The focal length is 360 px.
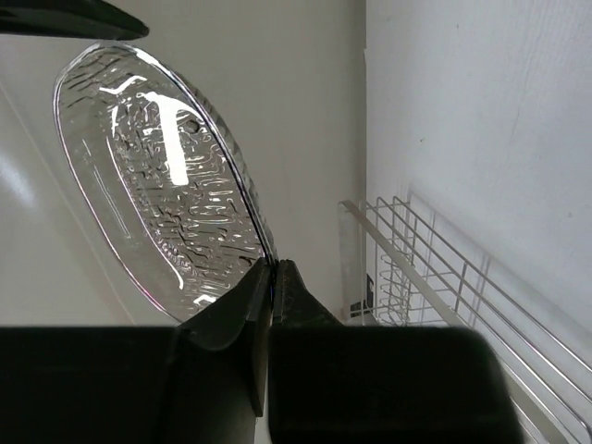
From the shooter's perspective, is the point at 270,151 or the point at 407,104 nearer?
the point at 407,104

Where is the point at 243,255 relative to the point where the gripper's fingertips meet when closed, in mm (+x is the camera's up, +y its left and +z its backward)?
(3, 15, -16)

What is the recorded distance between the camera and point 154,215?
184 mm

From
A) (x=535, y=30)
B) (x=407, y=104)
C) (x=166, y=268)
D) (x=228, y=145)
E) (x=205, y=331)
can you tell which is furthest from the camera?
(x=407, y=104)

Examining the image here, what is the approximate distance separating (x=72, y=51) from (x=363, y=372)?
1.972 ft

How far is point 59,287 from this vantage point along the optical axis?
2.221 ft

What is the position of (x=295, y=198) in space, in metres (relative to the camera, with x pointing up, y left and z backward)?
(0.053, -0.013, -0.715)

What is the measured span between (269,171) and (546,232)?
0.444m

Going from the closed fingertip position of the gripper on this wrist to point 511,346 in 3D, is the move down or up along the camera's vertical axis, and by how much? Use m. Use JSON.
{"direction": "down", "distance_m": 0.126}

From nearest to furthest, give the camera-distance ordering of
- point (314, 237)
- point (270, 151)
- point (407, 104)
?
1. point (407, 104)
2. point (270, 151)
3. point (314, 237)

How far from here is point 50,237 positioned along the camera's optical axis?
2.033 feet

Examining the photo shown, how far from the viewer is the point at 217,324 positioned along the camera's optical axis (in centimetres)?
8.0

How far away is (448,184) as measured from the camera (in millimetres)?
465

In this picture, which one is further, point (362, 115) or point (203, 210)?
point (362, 115)

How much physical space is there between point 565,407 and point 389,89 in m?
0.445

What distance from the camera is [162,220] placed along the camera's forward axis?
183 mm

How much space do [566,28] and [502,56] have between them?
0.205 feet

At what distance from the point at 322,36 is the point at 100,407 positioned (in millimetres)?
624

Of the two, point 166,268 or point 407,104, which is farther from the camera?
point 407,104

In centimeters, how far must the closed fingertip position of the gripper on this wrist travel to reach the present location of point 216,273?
4.4

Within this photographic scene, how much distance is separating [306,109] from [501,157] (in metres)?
0.343

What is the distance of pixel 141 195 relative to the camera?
18.2cm

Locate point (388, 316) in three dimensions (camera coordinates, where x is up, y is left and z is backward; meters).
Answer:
(-0.196, -0.215, -0.780)

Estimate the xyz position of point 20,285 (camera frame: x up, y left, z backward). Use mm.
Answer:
(-109, 489, -655)

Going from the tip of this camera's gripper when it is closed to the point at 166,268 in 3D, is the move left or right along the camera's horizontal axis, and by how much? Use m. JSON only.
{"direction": "left", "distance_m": 0.061}

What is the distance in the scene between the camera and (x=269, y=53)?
55.9 centimetres

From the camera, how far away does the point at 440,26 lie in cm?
40.1
